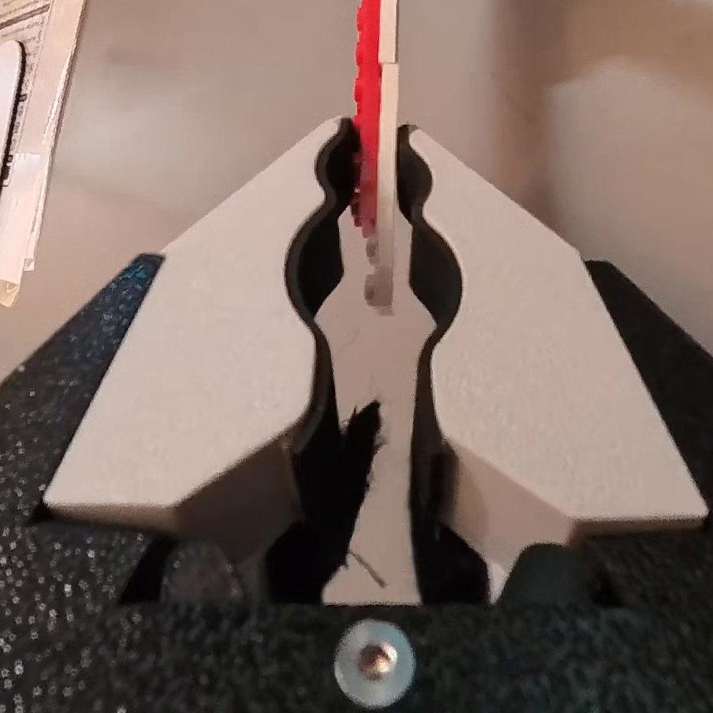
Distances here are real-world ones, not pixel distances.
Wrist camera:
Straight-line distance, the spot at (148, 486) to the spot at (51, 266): 0.294 m.
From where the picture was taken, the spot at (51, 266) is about 0.328 m away.
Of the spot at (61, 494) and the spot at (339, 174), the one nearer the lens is the spot at (61, 494).
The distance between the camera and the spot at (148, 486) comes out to 0.071 m.
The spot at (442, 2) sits 0.172 m from the camera.
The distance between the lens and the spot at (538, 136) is 0.153 m.
